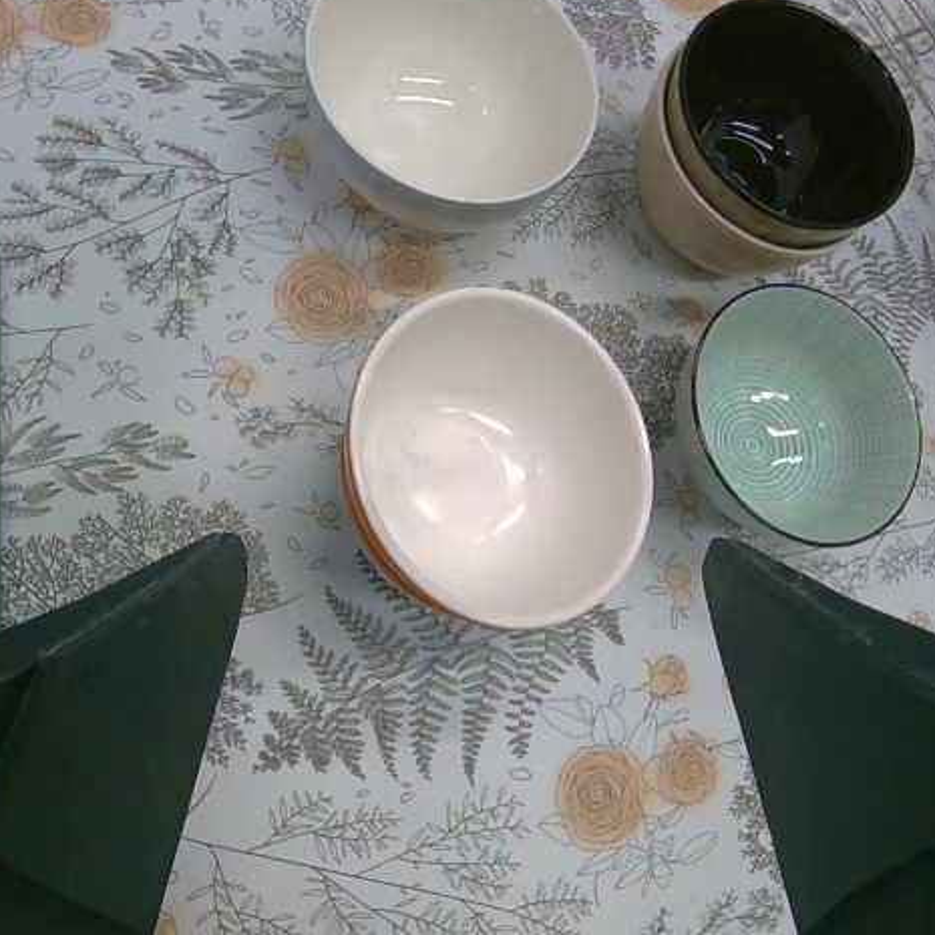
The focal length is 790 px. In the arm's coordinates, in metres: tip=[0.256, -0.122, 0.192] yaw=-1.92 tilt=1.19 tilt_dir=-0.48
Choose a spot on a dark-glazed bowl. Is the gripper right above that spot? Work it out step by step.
Dark-glazed bowl: pixel (789, 111)
Where the gripper would land: (340, 626)
Offset right in the image ≈ 0.188 m
Offset up in the image ≈ 0.239 m
Image right, in the arm's axes = (cos(yaw), sin(yaw)) = (cos(-1.92), sin(-1.92)) = (-0.342, -0.940)
Image up, in the arm's axes = (-sin(yaw), cos(yaw)) = (0.940, -0.342)
Move = offset right · image right + offset up · image up = 0.188 · (-0.342, -0.940) + 0.239 · (0.940, -0.342) = (0.160, -0.258) m
Goal = tip + move = (0.256, -0.122) + (0.160, -0.258) = (0.416, -0.380) m
Length of the move = √(0.160² + (-0.258)²) = 0.304 m
Lined up (within 0.02 m)? 0.304 ≥ 0.02, so no
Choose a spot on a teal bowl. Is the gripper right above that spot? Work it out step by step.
Teal bowl: pixel (805, 413)
Where the gripper would land: (340, 626)
Offset right in the image ≈ 0.204 m
Offset up in the image ≈ 0.100 m
Image right, in the arm's axes = (cos(yaw), sin(yaw)) = (cos(-1.92), sin(-1.92)) = (-0.342, -0.940)
Image up, in the arm's axes = (-sin(yaw), cos(yaw)) = (0.940, -0.342)
Move = offset right · image right + offset up · image up = 0.204 · (-0.342, -0.940) + 0.100 · (0.940, -0.342) = (0.024, -0.226) m
Goal = tip + move = (0.256, -0.122) + (0.024, -0.226) = (0.280, -0.348) m
Length of the move = √(0.024² + (-0.226)²) = 0.227 m
Lined up (within 0.02 m)? 0.227 ≥ 0.02, so no
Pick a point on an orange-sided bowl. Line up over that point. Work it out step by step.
Orange-sided bowl: pixel (497, 453)
Where the gripper would land: (340, 626)
Offset right in the image ≈ 0.054 m
Offset up in the image ≈ 0.068 m
Image right, in the arm's axes = (cos(yaw), sin(yaw)) = (cos(-1.92), sin(-1.92)) = (-0.342, -0.940)
Image up, in the arm's axes = (-sin(yaw), cos(yaw)) = (0.940, -0.342)
Move = offset right · image right + offset up · image up = 0.054 · (-0.342, -0.940) + 0.068 · (0.940, -0.342) = (0.045, -0.074) m
Goal = tip + move = (0.256, -0.122) + (0.045, -0.074) = (0.301, -0.196) m
Length of the move = √(0.045² + (-0.074)²) = 0.087 m
Already lined up (within 0.02 m)? 0.087 ≥ 0.02, so no
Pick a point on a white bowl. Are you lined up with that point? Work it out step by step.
White bowl: pixel (453, 91)
Where the gripper would land: (340, 626)
Offset right in the image ≈ 0.032 m
Offset up in the image ≈ 0.232 m
Image right, in the arm's axes = (cos(yaw), sin(yaw)) = (cos(-1.92), sin(-1.92)) = (-0.342, -0.940)
Image up, in the arm's axes = (-sin(yaw), cos(yaw)) = (0.940, -0.342)
Move = offset right · image right + offset up · image up = 0.032 · (-0.342, -0.940) + 0.232 · (0.940, -0.342) = (0.207, -0.109) m
Goal = tip + move = (0.256, -0.122) + (0.207, -0.109) = (0.463, -0.231) m
Length of the move = √(0.207² + (-0.109)²) = 0.234 m
Lined up (within 0.02 m)? 0.234 ≥ 0.02, so no
